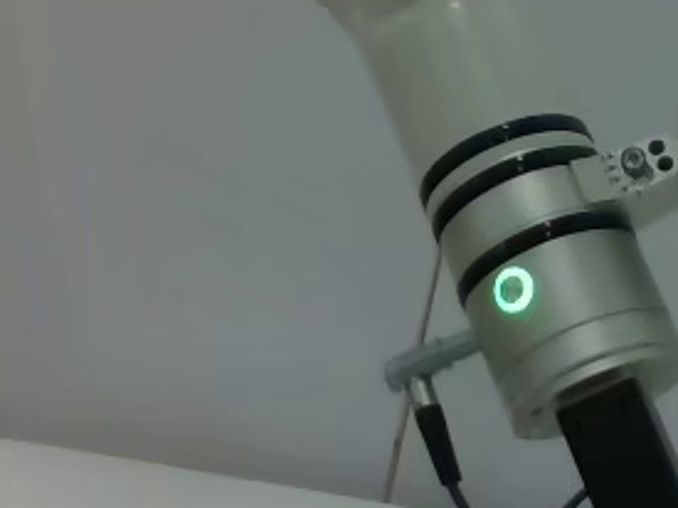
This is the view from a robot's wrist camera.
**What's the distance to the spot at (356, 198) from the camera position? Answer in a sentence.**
Measured from the camera, the spot at (356, 198) is 29.8 in away.

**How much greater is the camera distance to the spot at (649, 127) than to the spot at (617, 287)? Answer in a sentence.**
The offset in depth of the spot at (649, 127) relative to the spot at (617, 287) is 13.4 in.

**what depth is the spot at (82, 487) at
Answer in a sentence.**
The spot at (82, 487) sits 28.9 in from the camera.

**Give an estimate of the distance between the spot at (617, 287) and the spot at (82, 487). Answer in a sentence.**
The Euclidean distance from the spot at (617, 287) to the spot at (82, 487) measures 15.6 in.

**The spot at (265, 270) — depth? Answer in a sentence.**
Measured from the camera, the spot at (265, 270) is 30.2 in away.

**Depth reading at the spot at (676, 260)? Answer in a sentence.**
The range from the camera to the spot at (676, 260) is 30.0 in.

